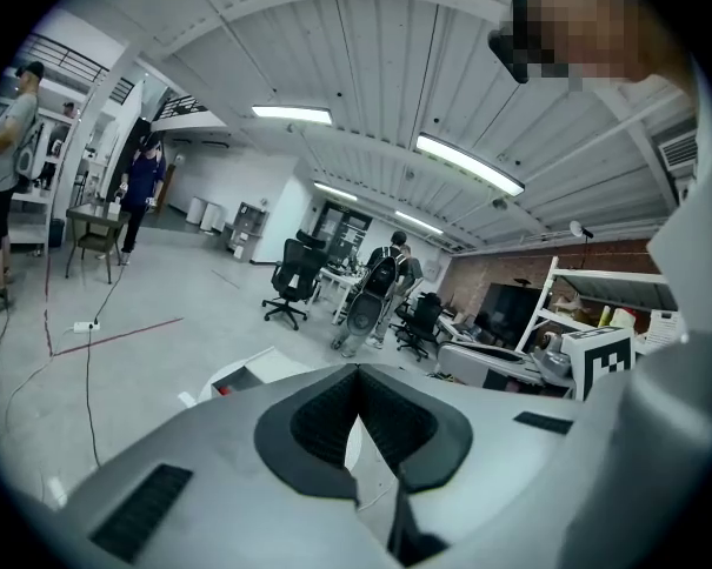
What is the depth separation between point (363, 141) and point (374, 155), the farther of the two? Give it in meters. Depth difference is 0.42 m.
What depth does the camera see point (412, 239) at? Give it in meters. I'd estimate 4.40 m.
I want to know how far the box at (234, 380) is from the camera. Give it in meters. Somewhere near 0.43 m.
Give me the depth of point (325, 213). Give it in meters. Around 4.64 m.
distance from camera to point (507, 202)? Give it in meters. Approximately 1.89 m.
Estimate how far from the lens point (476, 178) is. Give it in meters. I'd estimate 1.92 m.
